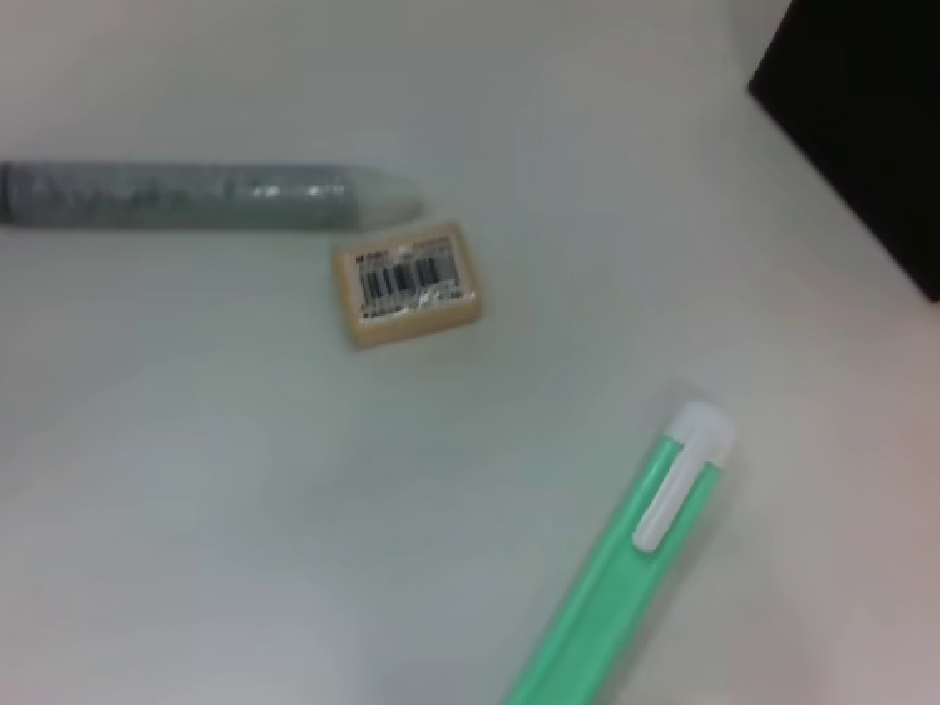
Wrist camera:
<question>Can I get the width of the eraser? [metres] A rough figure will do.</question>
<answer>0.03 meters.</answer>
